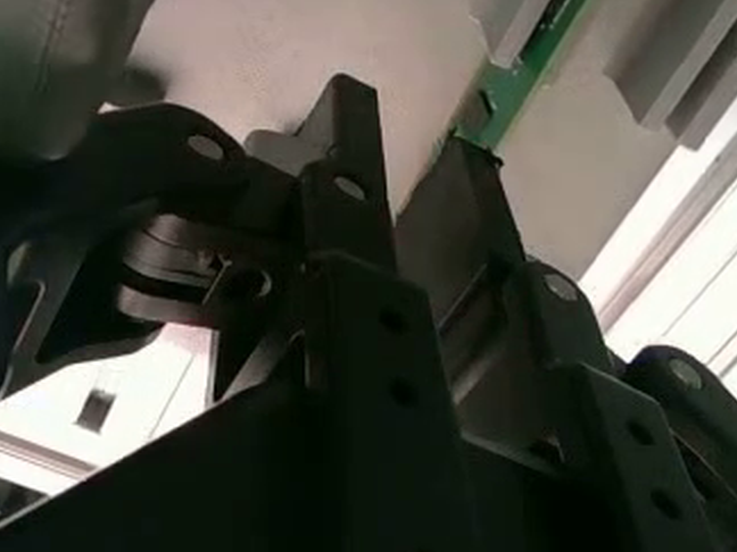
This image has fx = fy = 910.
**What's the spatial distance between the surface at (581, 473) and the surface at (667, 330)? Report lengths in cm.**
18.3 cm

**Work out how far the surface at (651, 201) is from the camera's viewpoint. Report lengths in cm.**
23.8 cm

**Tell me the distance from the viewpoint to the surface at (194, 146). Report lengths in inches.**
4.6 in

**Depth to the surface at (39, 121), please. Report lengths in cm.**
7.0 cm

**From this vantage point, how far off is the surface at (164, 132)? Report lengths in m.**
0.114 m

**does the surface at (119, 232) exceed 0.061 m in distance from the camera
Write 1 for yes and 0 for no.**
1

